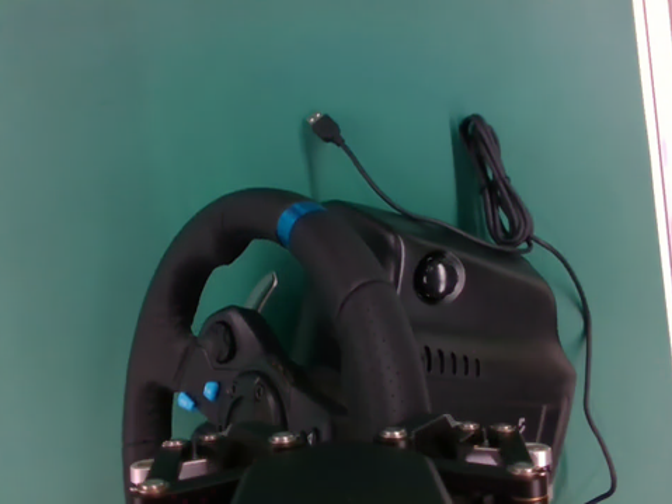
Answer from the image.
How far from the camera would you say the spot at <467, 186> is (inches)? 19.4 inches.
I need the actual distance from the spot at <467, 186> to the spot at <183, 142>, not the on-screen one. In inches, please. 8.9 inches.
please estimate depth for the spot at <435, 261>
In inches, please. 14.6 inches.
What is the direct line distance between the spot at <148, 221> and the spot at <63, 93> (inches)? 4.6 inches.
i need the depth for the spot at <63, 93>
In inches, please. 19.8 inches.
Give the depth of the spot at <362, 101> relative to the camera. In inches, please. 19.3 inches.
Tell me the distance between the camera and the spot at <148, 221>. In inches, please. 20.2 inches.
